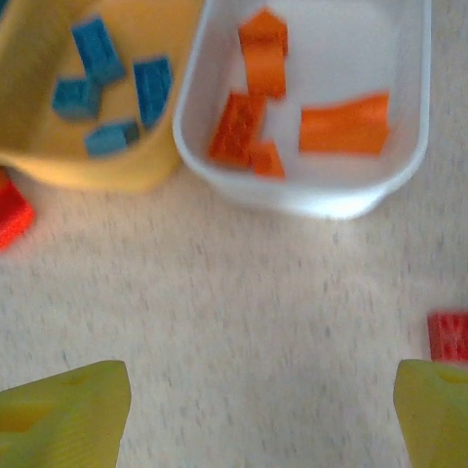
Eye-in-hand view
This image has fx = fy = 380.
the short blue brick at [101, 62] broader than 0.01 meters
(yes/no)
yes
I want to know how far the short blue brick at [101, 62] is from the red lego at [463, 335]. [m]
0.353 meters
